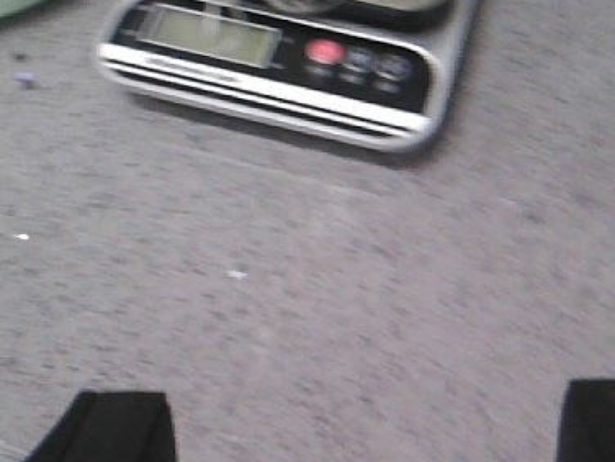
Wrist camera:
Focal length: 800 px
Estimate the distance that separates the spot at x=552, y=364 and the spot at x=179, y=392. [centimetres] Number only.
13.5
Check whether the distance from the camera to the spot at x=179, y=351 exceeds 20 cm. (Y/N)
Y
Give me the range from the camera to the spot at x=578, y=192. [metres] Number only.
0.322
